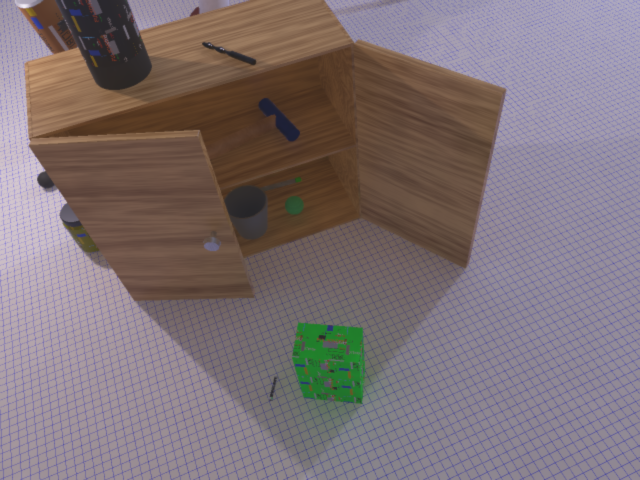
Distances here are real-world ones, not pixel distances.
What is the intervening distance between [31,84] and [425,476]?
84.9 cm

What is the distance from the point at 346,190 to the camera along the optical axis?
3.990 ft

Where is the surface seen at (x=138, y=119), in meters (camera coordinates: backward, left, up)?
(-1.040, 0.335, 0.222)

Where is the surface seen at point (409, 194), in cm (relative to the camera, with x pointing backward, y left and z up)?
(-102.5, -16.2, 8.3)

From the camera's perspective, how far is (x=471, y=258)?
1.099 m

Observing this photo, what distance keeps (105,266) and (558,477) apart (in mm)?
914

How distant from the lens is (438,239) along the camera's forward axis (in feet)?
3.505

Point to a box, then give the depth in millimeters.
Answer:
(330, 362), 827 millimeters

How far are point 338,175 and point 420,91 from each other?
431mm

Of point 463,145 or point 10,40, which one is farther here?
point 10,40

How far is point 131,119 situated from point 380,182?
1.551 feet

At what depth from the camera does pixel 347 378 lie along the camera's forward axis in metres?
0.866

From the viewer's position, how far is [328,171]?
126.5 centimetres

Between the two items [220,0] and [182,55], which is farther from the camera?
[220,0]

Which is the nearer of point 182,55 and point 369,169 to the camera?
point 182,55

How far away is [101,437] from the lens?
0.949 m

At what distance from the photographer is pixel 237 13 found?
92.6 centimetres

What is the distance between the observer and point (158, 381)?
1.001 metres
